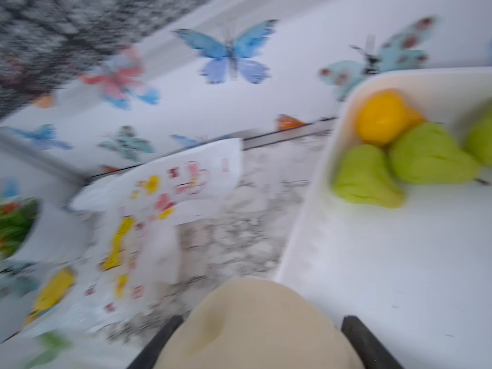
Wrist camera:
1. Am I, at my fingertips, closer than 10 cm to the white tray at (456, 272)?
no
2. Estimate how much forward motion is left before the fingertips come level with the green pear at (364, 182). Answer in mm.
~187 mm
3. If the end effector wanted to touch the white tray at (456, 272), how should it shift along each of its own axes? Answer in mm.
right: 213 mm / down: 87 mm / forward: 128 mm
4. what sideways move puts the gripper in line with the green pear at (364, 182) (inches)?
right: 4.8 in
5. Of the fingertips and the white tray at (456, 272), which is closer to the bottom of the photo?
the fingertips
